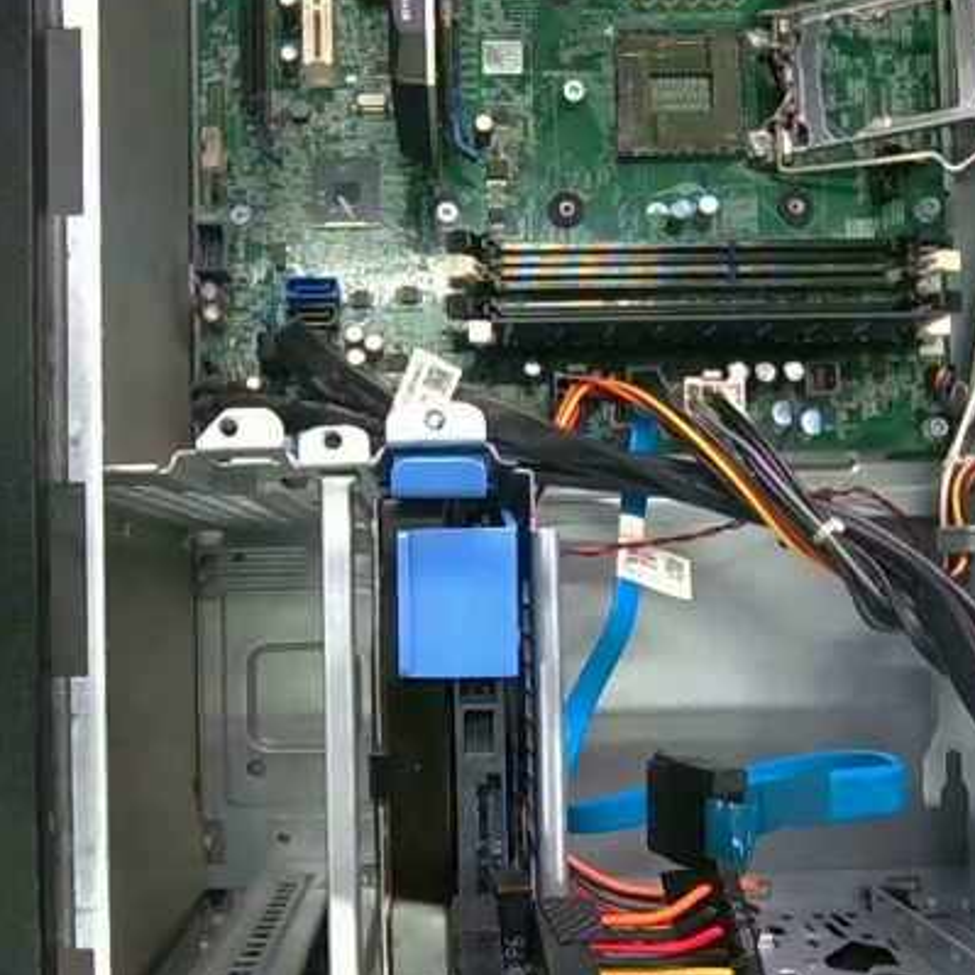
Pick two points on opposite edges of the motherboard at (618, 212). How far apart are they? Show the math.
Real size ≈ 24.6 cm
Opposite edges: (196, 212), (946, 212)
Apparent size = 946 - 196 = 750 px
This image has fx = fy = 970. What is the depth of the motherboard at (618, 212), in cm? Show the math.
Depth = focal length · real size / apparent size = 970 · 24.6 / 750 = 31.8 cm
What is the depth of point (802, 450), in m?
0.316
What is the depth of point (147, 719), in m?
0.253
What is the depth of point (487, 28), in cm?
31.8
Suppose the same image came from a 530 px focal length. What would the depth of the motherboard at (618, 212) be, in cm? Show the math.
Depth = focal length · real size / apparent size = 530 · 24.6 / 750 = 17.4 cm
